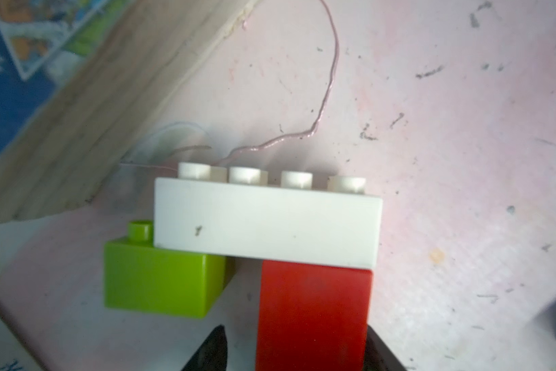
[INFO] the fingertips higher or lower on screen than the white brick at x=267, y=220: lower
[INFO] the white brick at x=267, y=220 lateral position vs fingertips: 0.7 centimetres left
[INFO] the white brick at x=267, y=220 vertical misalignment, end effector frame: 5.3 centimetres up
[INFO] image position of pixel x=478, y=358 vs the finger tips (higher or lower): lower
